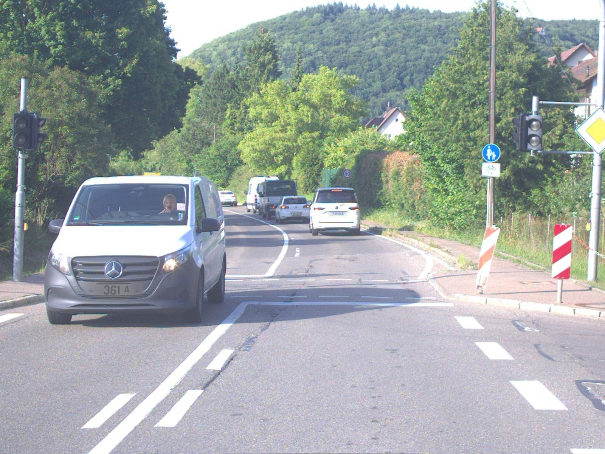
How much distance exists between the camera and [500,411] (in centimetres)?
944

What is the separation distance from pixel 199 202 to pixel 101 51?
4525cm

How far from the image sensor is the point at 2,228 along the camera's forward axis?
31.5 meters

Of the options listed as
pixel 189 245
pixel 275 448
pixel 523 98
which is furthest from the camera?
pixel 523 98

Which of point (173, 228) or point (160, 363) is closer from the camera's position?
point (160, 363)

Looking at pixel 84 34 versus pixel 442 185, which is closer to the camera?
pixel 442 185

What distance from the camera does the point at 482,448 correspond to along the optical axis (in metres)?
7.98

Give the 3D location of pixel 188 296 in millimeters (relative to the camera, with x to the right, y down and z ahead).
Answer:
(-1411, 853, 16102)

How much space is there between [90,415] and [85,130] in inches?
1165

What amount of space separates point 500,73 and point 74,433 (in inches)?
1458

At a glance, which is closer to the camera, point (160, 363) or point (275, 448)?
point (275, 448)

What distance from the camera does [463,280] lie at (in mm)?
23377

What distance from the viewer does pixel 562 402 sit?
9.86 m

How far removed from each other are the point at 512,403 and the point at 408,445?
187cm

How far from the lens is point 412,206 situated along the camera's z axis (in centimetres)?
6373

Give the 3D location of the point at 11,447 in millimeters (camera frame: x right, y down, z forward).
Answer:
(-1834, 1380, 8203)

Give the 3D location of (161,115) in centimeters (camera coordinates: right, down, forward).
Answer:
(-713, -562, 6558)

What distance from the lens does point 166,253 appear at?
1605cm

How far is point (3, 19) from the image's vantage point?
59.8 meters

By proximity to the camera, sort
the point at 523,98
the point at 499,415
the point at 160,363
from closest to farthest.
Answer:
the point at 499,415, the point at 160,363, the point at 523,98

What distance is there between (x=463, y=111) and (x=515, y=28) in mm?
3403

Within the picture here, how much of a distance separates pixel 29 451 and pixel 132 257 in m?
7.95

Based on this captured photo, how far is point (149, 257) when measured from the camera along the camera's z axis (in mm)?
16001
